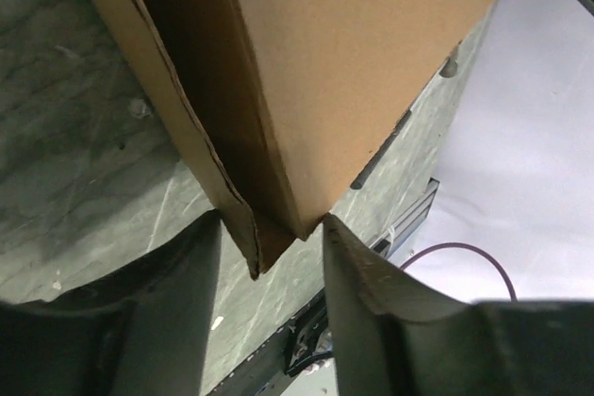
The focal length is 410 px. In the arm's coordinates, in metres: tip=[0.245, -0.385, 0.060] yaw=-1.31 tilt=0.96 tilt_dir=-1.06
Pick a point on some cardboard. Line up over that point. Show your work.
Cardboard: at (288, 40)
Going straight down, the gripper lands at: (185, 172)
Gap right in the picture ≈ -0.006 m (as if seen from straight overhead; perspective puts the point's pixel right of the landing spot)
Gap up in the picture ≈ 0.071 m
Picture right, in the arm's axes = (cos(yaw), sin(yaw)) = (cos(-1.31), sin(-1.31)) = (0.258, -0.966)
Picture up, in the arm's axes = (-sin(yaw), cos(yaw)) = (0.966, 0.258)
Move = gap right × picture right + gap up × picture up = -0.006 × (0.258, -0.966) + 0.071 × (0.966, 0.258) = (0.067, 0.024) m
Goal = tip + move = (0.245, -0.385) + (0.067, 0.024) = (0.312, -0.361) m
Length of the move = √(0.067² + 0.024²) = 0.071 m
Lined up before moving (within 0.02 m)? 0.071 ≥ 0.02, so no
